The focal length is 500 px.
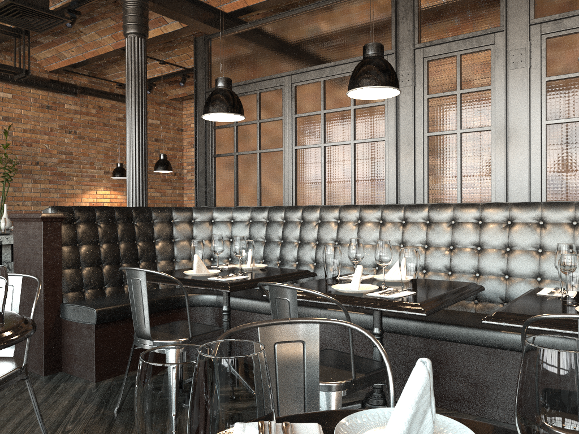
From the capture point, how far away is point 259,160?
502 centimetres

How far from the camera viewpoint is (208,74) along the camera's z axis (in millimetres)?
5429

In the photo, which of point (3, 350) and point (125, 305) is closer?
point (3, 350)

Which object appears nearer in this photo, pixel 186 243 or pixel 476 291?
pixel 476 291

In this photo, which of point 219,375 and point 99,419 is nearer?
point 219,375

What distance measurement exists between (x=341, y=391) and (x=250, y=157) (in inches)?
134

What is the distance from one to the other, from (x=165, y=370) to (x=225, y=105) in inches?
109

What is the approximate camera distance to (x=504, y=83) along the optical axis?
3.61m

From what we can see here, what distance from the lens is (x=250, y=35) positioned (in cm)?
509

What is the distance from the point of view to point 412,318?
9.90 feet

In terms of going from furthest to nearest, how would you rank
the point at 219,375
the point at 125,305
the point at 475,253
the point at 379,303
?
the point at 125,305 → the point at 475,253 → the point at 379,303 → the point at 219,375

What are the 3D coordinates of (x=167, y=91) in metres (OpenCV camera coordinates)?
(-2.46, -2.51, 10.07)

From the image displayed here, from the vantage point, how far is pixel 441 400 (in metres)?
2.92

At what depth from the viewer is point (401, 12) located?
4.12 meters

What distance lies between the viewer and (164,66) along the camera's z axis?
8266mm

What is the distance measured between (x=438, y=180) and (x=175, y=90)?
7.24 meters

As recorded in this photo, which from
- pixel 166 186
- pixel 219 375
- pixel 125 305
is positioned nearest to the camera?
pixel 219 375

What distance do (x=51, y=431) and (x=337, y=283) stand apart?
1.70 metres

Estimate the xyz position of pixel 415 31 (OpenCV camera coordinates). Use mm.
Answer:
(1013, -1489, 4021)

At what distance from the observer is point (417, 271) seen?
246 centimetres

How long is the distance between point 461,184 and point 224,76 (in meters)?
2.77

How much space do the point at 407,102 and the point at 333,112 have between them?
71 centimetres

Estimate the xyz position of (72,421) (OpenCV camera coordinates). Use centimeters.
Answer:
(-120, 113, 277)
